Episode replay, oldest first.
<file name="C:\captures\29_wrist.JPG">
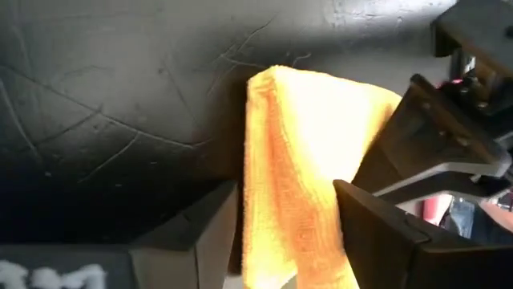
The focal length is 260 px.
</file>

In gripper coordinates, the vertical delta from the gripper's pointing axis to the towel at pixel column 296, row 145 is 2 cm up.
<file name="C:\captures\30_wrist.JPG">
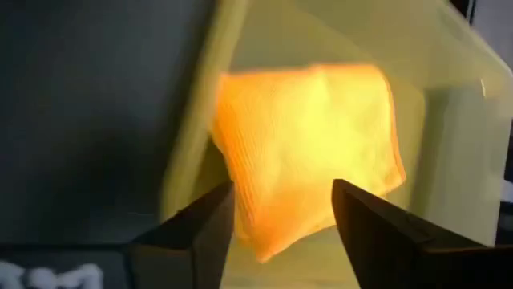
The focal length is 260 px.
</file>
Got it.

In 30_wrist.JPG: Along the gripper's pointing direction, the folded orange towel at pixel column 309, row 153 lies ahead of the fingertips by 4 cm.
